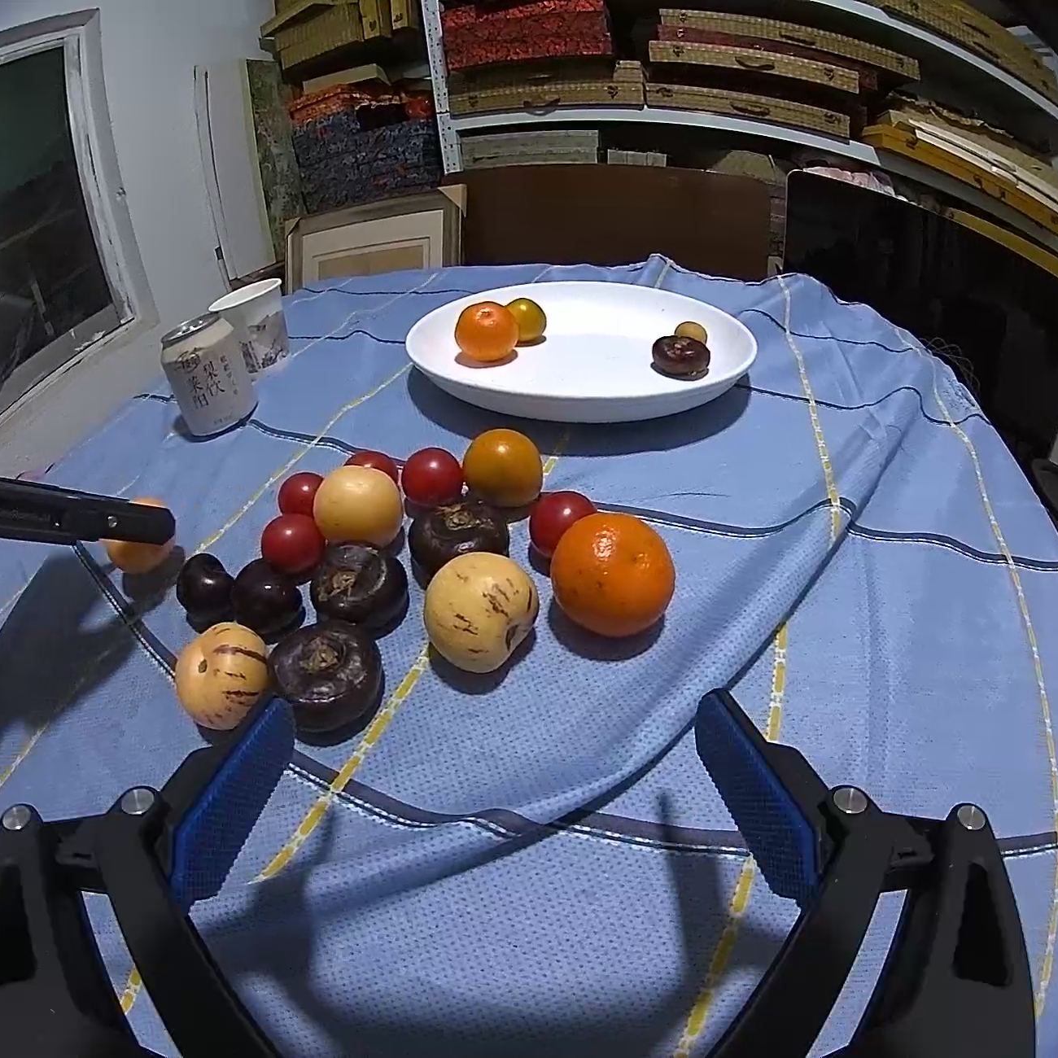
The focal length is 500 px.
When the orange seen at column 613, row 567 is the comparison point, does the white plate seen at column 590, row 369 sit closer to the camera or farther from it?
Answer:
farther
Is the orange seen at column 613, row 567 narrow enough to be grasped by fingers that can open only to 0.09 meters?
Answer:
yes
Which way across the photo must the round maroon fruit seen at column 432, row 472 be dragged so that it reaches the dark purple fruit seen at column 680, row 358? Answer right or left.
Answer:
right
